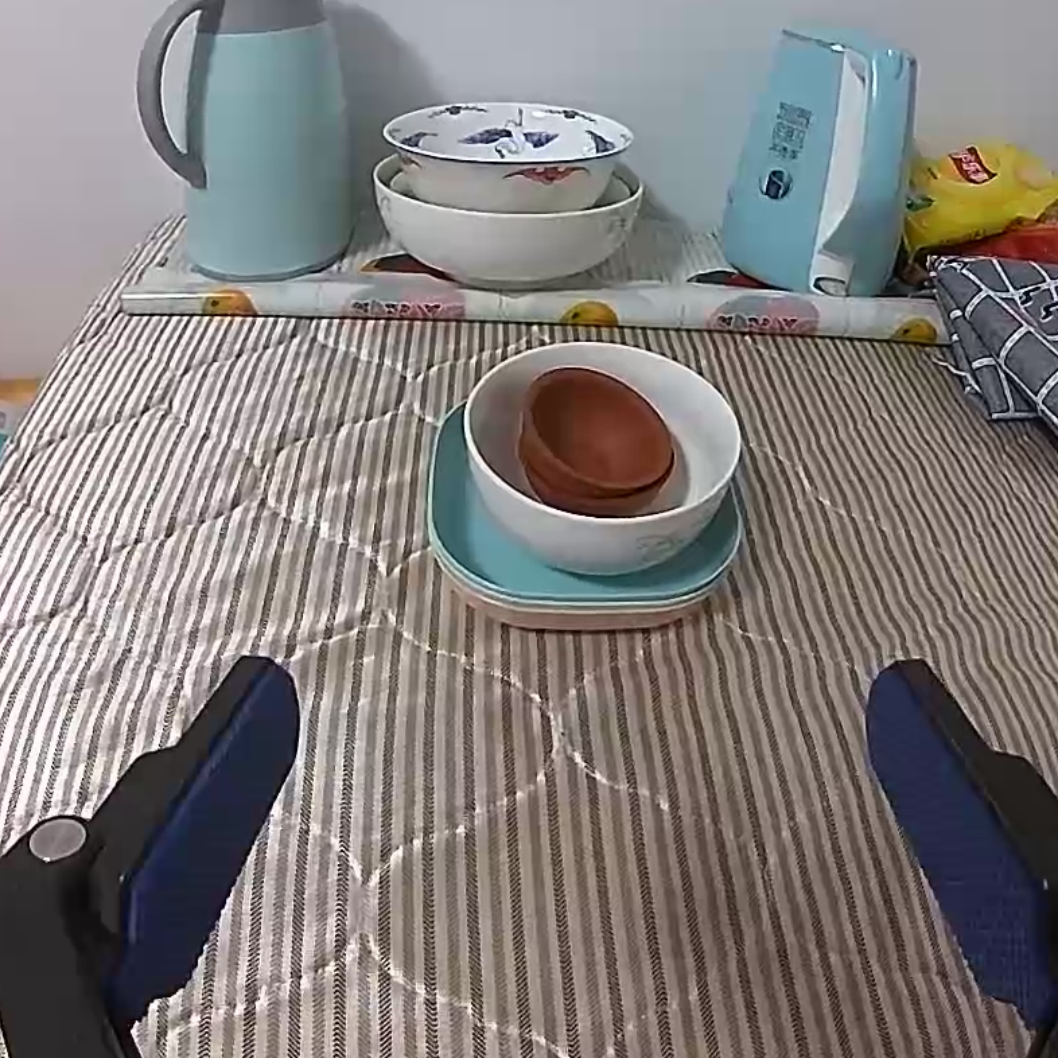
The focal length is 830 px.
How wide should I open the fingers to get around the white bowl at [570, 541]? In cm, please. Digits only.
11.9
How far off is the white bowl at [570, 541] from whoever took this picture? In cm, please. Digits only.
33.5
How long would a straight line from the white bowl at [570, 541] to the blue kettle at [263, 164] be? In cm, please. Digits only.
36.8
